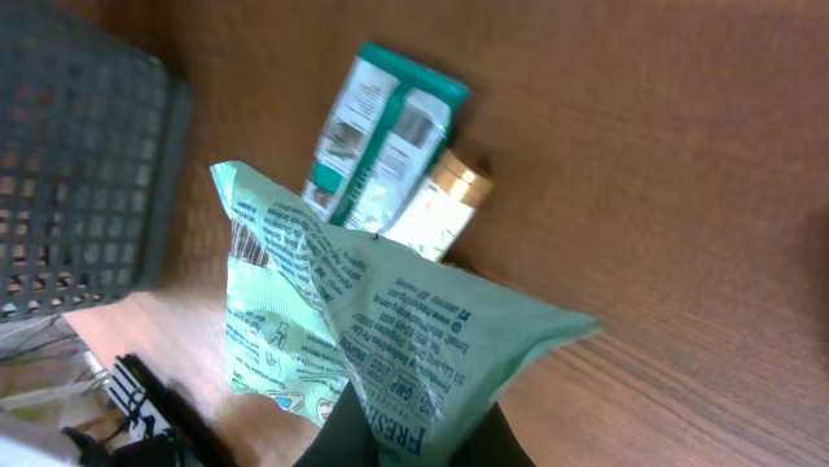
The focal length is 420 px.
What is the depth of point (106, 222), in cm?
53.5
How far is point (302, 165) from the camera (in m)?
0.481
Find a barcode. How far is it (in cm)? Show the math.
Position in the image: (412, 127)
Opposite edges: (405, 140), (421, 112)
Apparent size = √((421 − 405)² + (140 − 112)²) = 32 px
True size ≈ 2.9 cm
Depth = focal length × true size ÷ apparent size = 420 × 2.9 ÷ 32 = 38.1 cm
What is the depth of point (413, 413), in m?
0.068
